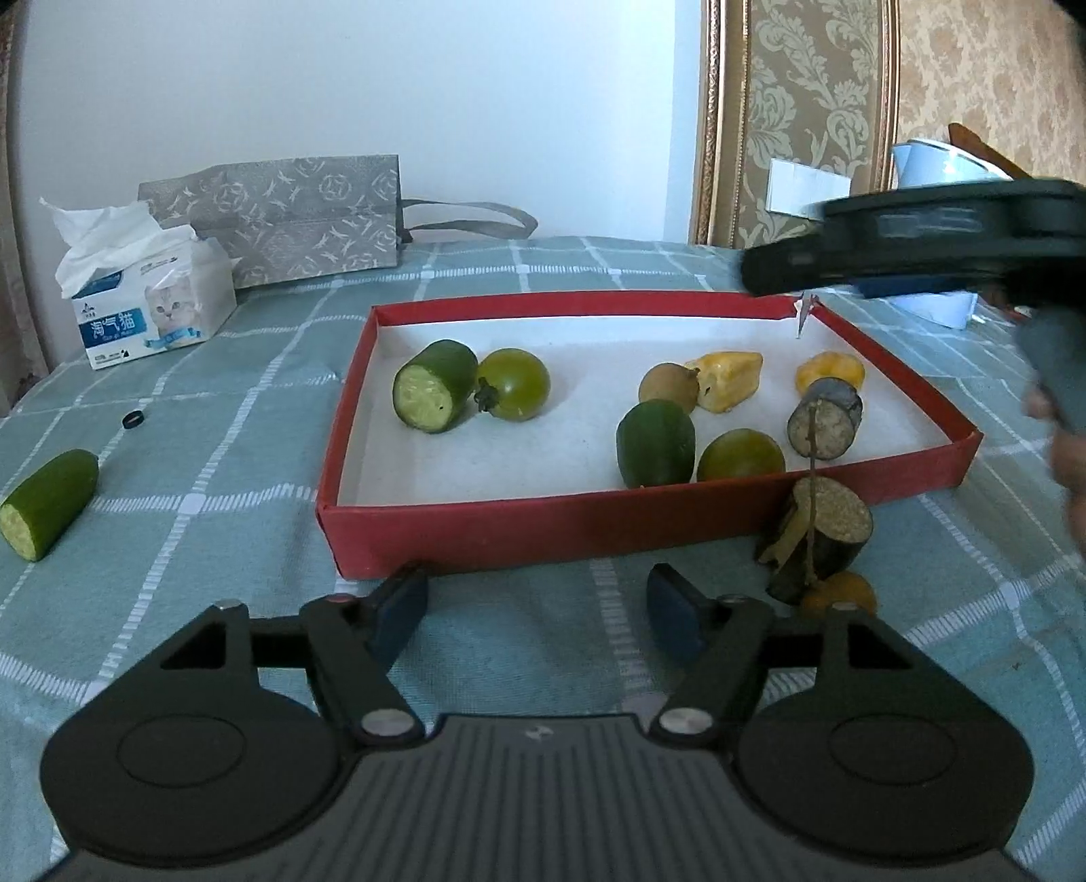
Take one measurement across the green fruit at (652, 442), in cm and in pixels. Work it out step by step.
Physical size ≈ 3.2 cm
Edges: (616, 446), (695, 438)
Size in pixels = sqrt((695 - 616)^2 + (446 - 438)^2) = 79 px
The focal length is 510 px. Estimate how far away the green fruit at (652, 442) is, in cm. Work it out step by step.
Distance = focal length * physical size / size in pixels = 510 * 3.2 / 79 = 20.7 cm
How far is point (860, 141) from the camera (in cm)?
61.9
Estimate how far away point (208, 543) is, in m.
0.174
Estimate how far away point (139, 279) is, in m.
0.294
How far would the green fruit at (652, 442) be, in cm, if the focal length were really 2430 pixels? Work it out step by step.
Distance = focal length * physical size / size in pixels = 2430 * 3.2 / 79 = 98.4 cm
